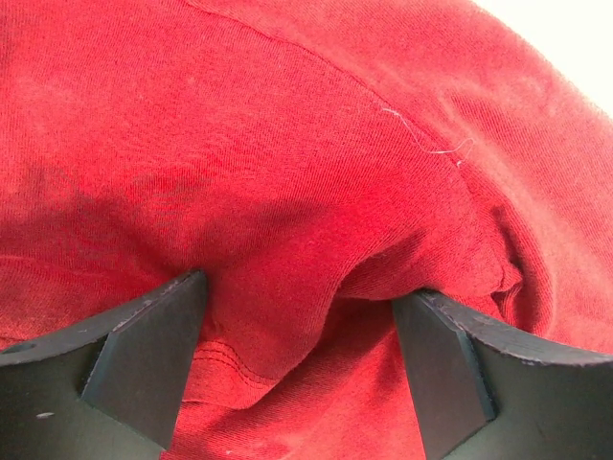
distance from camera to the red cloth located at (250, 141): 11.8 centimeters
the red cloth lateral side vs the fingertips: left
